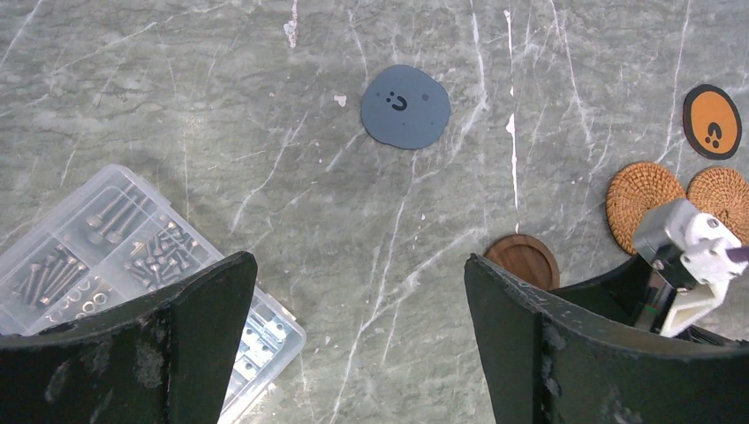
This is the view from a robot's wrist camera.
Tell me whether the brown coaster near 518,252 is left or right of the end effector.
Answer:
right
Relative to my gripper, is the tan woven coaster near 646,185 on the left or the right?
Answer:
right
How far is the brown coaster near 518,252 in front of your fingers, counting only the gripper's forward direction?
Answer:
~13.3 cm
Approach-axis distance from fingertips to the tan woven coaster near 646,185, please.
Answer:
~21.1 cm
